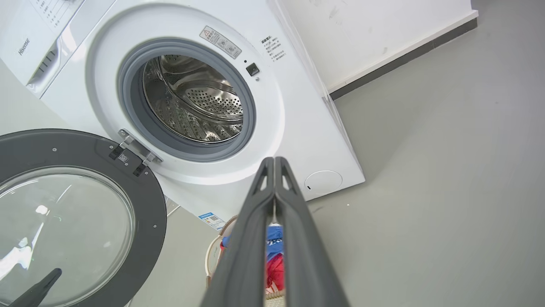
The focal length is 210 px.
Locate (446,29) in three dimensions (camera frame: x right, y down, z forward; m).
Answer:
(0.746, -0.519, 0.852)

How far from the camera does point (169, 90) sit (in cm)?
87.3

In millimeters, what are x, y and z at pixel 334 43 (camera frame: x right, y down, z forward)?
(284, -479, 922)

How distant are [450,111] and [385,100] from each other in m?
0.248

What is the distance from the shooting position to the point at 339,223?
0.626 meters

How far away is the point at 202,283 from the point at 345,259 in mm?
520

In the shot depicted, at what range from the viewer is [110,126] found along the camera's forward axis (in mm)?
570

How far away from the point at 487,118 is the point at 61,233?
1.113 meters

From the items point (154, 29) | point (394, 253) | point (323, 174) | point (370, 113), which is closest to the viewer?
point (154, 29)

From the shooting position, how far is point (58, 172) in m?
0.449

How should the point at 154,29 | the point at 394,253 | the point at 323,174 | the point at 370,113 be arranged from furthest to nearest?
the point at 370,113, the point at 323,174, the point at 394,253, the point at 154,29

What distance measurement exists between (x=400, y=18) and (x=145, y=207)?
1160 mm

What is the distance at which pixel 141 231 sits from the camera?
1.818ft

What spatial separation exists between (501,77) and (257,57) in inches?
31.11

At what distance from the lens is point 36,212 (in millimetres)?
408

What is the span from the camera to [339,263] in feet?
1.806

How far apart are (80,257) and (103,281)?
0.274 feet

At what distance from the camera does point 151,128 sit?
593 mm

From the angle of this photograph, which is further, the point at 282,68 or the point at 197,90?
the point at 197,90

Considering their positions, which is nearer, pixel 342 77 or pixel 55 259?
pixel 55 259

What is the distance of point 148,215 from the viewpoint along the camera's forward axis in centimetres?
57.6

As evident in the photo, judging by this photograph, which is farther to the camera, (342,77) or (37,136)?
(342,77)

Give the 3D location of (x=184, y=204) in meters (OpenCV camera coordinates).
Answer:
(-0.307, 0.187, 0.753)
